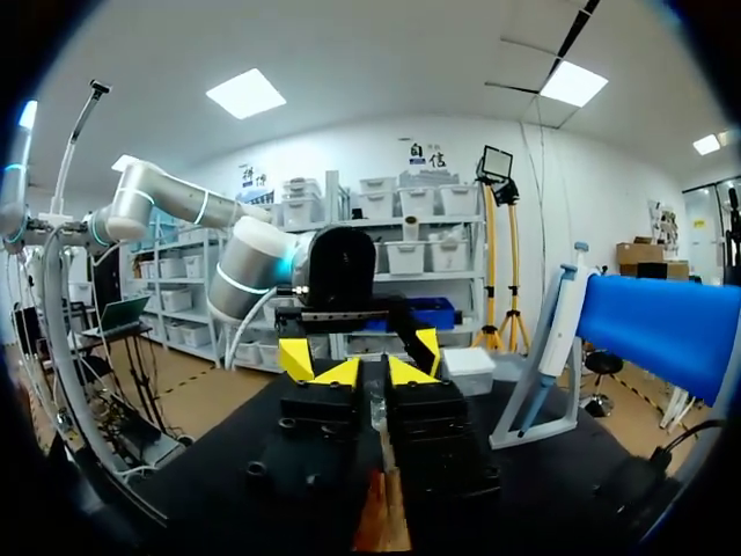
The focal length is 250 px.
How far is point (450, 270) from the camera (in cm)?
176.0
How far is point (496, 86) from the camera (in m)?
1.572
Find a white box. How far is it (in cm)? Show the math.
Position in the image: (405, 254)
Opposite edges: (388, 257), (423, 257)
Span in pixels = 423 - 388 = 35 px
True span ≈ 24.8 cm
Distance from the camera = focal length · true span / span in pixels = 250 · 24.8 / 35 = 177.1 cm
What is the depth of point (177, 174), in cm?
276.7
